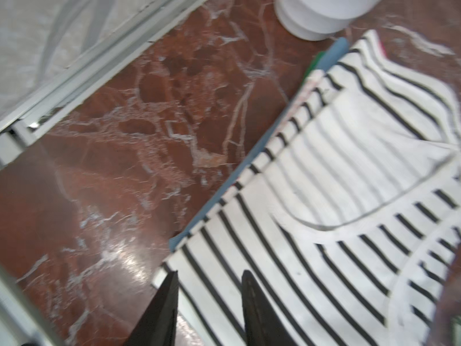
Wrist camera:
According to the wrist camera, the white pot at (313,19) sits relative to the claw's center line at 5 in up.
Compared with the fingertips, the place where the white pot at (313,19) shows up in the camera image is higher.
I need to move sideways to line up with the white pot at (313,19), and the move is 4 in right.
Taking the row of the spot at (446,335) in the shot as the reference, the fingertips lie above it.
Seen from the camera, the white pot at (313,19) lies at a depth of 8 in.
